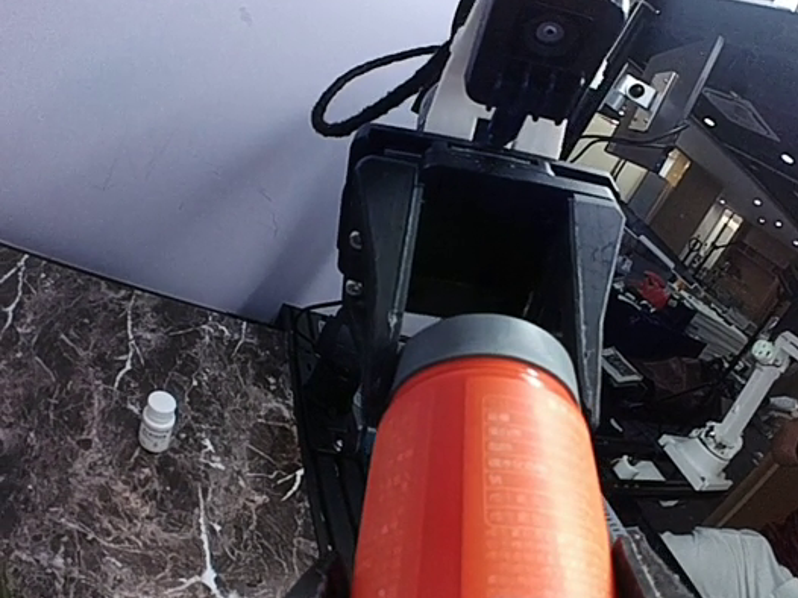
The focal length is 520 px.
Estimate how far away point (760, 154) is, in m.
4.999
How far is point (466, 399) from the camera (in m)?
0.101
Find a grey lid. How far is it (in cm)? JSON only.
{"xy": [466, 336], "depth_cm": 12.0}
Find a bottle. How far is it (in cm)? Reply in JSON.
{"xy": [160, 409], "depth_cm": 41.8}
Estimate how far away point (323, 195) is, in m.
0.734
